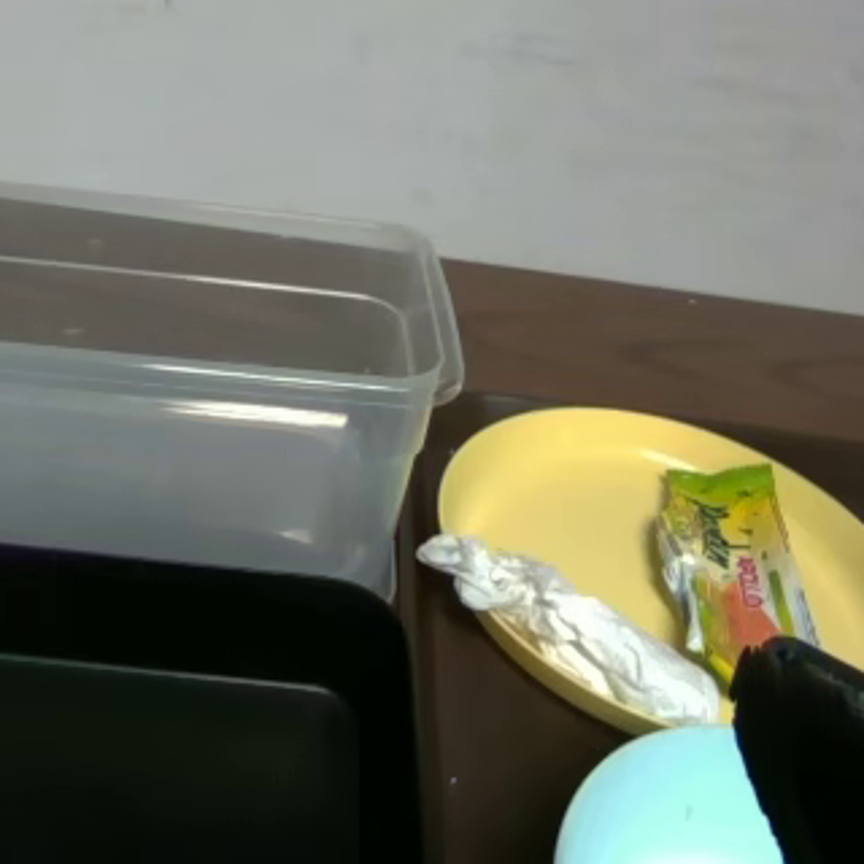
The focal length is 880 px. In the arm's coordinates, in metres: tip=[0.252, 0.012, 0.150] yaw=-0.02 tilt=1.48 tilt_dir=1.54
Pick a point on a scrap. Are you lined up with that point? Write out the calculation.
Scrap: at (573, 627)
Going straight down, the gripper lands: below the image
Offset right in the image ≈ 0.098 m
Offset up in the image ≈ 0.135 m
Image right, in the arm's axes = (cos(yaw), sin(yaw)) = (cos(-0.02), sin(-0.02)) = (1.000, -0.020)
Image up, in the arm's axes = (-sin(yaw), cos(yaw)) = (0.020, 1.000)
Move = offset right × image right + offset up × image up = 0.098 × (1.000, -0.020) + 0.135 × (0.020, 1.000) = (0.101, 0.133) m
Goal = tip + move = (0.252, 0.012) + (0.101, 0.133) = (0.353, 0.145) m
Length of the move = √(0.101² + 0.133²) = 0.167 m
Lined up (within 0.02 m)? 0.167 ≥ 0.02, so no
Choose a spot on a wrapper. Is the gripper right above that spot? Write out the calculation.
Wrapper: at (724, 562)
Going straight down, the gripper lands: below the image
Offset right in the image ≈ 0.184 m
Offset up in the image ≈ 0.201 m
Image right, in the arm's axes = (cos(yaw), sin(yaw)) = (cos(-0.02), sin(-0.02)) = (1.000, -0.020)
Image up, in the arm's axes = (-sin(yaw), cos(yaw)) = (0.020, 1.000)
Move = offset right × image right + offset up × image up = 0.184 × (1.000, -0.020) + 0.201 × (0.020, 1.000) = (0.188, 0.197) m
Goal = tip + move = (0.252, 0.012) + (0.188, 0.197) = (0.440, 0.209) m
Length of the move = √(0.188² + 0.197²) = 0.272 m
Lined up (within 0.02 m)? 0.272 ≥ 0.02, so no
